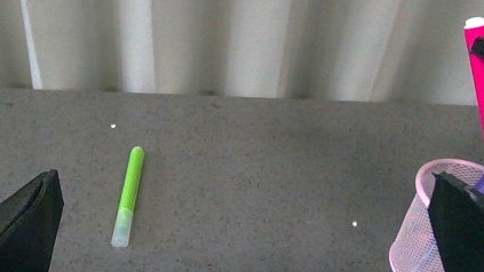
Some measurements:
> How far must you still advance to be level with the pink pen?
approx. 14.2 centimeters
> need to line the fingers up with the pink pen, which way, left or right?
right
